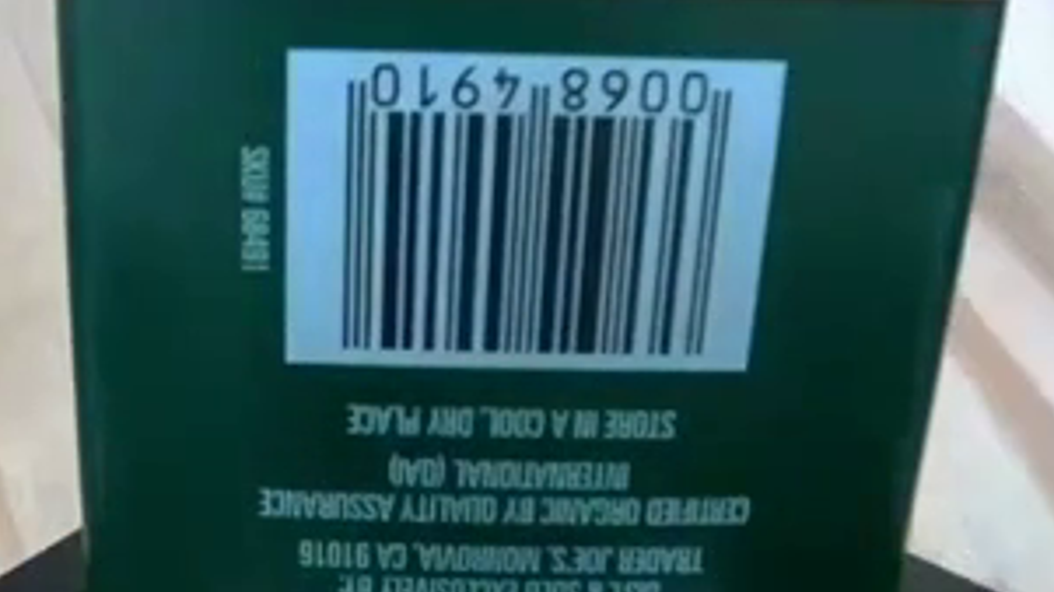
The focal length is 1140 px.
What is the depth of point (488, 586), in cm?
7.4
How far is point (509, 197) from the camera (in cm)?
6.6
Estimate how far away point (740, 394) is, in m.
0.070
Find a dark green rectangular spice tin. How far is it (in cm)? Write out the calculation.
Position in the image: (530, 376)
Endpoints: (78, 406), (929, 406)
Apparent span = 929 - 78 = 851 px
True span ≈ 5.4 cm
Distance = focal length · true span / apparent span = 1140 · 5.4 / 851 = 7.2 cm
